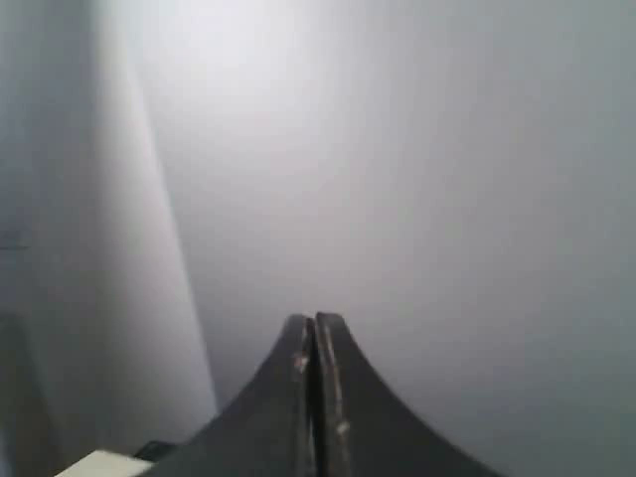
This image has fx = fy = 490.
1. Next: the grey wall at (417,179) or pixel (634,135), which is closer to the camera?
pixel (634,135)
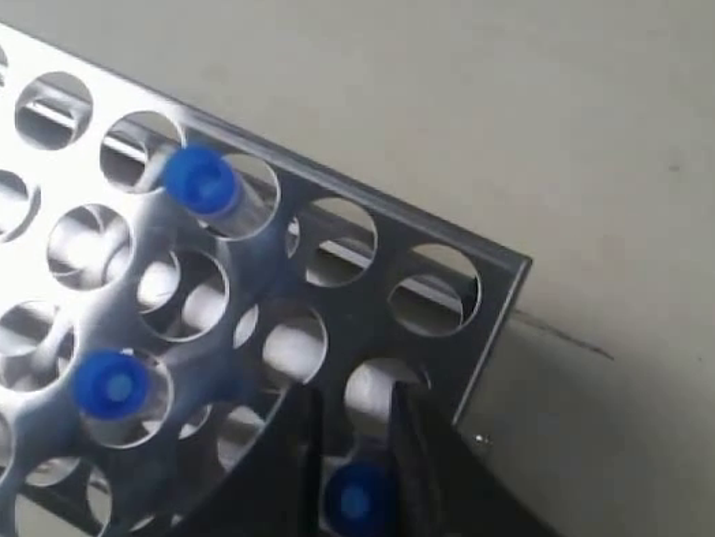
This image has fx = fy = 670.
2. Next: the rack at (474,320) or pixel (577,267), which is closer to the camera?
the rack at (474,320)
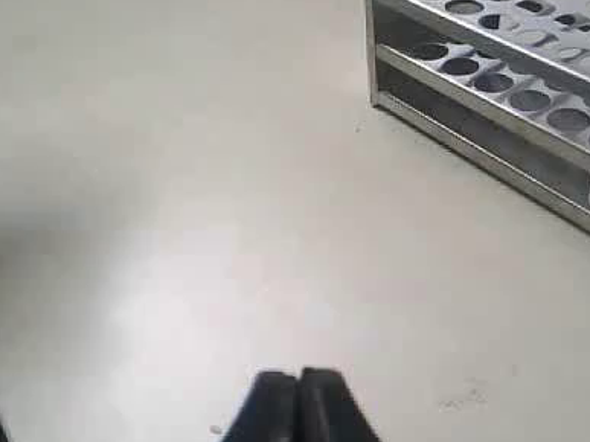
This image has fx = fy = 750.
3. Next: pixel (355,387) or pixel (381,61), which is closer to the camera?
pixel (355,387)
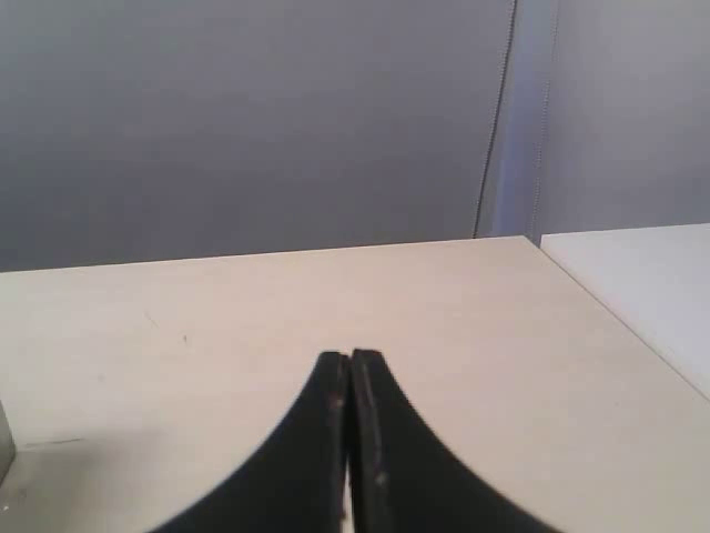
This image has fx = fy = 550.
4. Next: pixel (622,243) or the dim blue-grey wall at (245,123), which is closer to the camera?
pixel (622,243)
